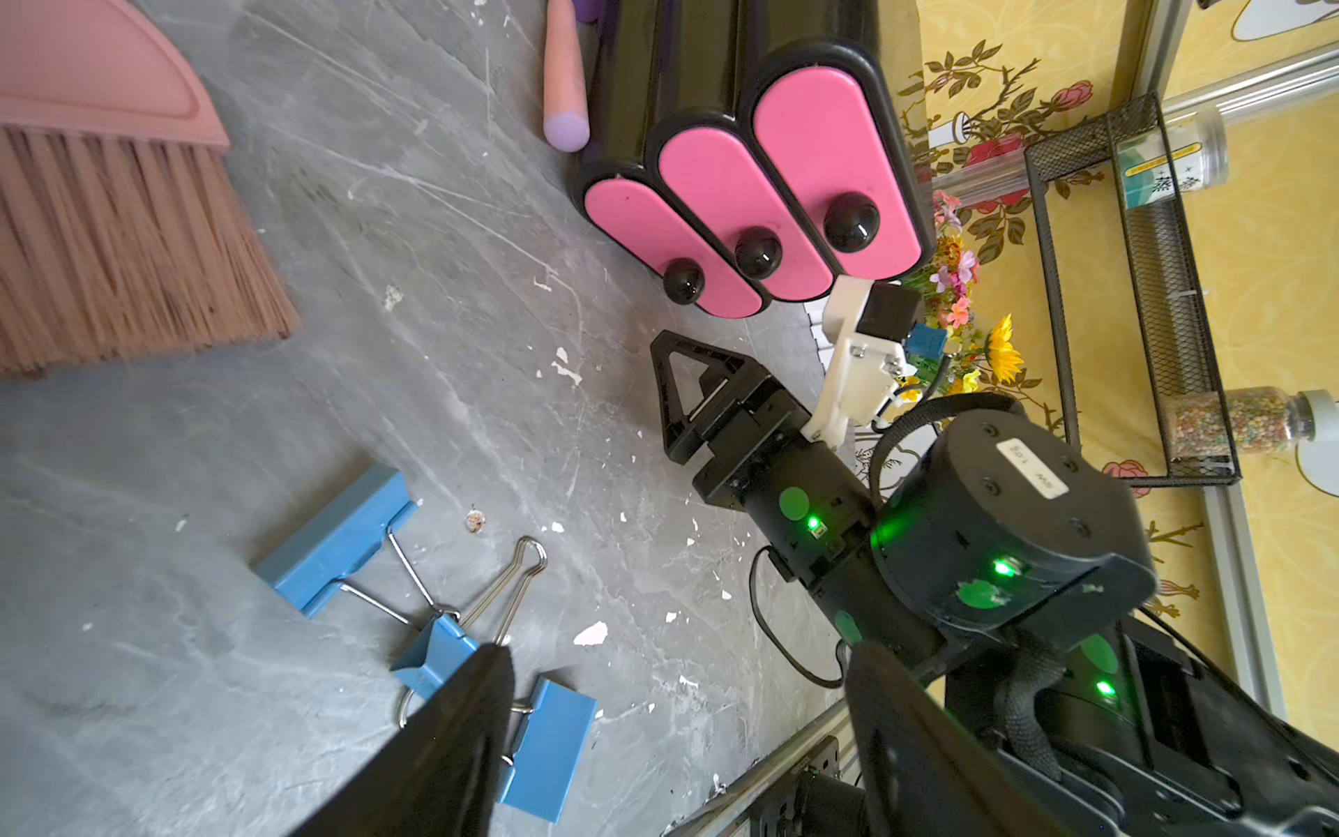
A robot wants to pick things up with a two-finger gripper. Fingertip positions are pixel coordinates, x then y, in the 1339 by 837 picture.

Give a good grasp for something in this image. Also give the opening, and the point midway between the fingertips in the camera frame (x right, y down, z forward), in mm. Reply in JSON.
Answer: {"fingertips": [[377, 638], [478, 644]], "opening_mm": 46, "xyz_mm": [-104, 96, 202]}

